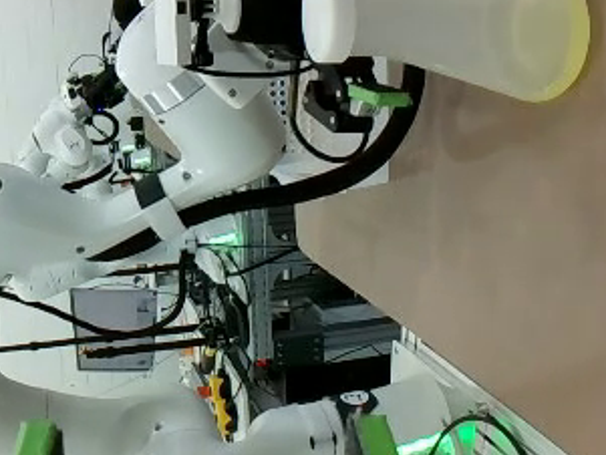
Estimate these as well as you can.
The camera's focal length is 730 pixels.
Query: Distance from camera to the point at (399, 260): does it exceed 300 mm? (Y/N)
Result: Y
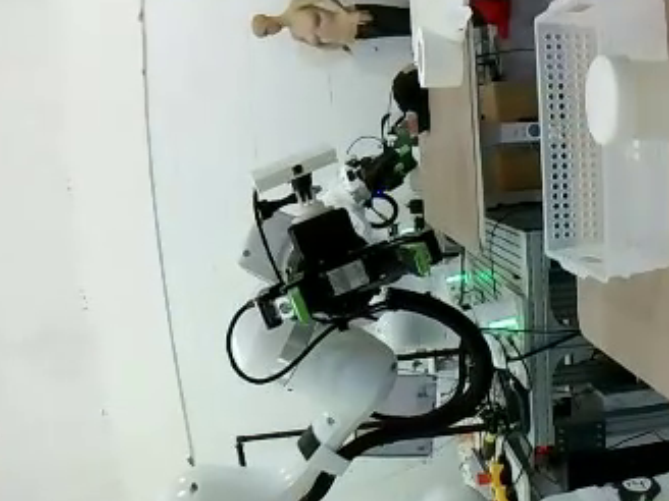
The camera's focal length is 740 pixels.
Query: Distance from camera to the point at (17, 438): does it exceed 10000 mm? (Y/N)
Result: N
